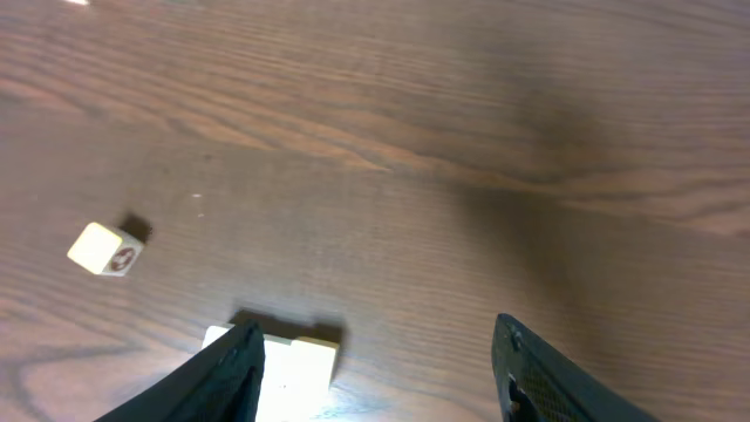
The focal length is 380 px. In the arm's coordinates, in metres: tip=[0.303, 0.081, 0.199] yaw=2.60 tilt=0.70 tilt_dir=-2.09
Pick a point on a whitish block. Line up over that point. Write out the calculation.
Whitish block: pixel (106, 250)
Spot straight below the gripper: (377, 326)
Offset right in the image ≈ -0.205 m
Offset up in the image ≈ 0.053 m
Image right, in the arm's axes = (cos(yaw), sin(yaw)) = (cos(2.60), sin(2.60)) = (-0.857, 0.516)
Image up, in the arm's axes = (-sin(yaw), cos(yaw)) = (-0.516, -0.857)
Move = offset right * image right + offset up * image up = -0.205 * (-0.857, 0.516) + 0.053 * (-0.516, -0.857) = (0.148, -0.151) m
New position = tip + move = (0.303, 0.081) + (0.148, -0.151) = (0.451, -0.070) m
Distance to move = sqrt(0.148^2 + (-0.151)^2) = 0.211 m
Lined up before the move (within 0.02 m)? 0.211 >= 0.02, so no
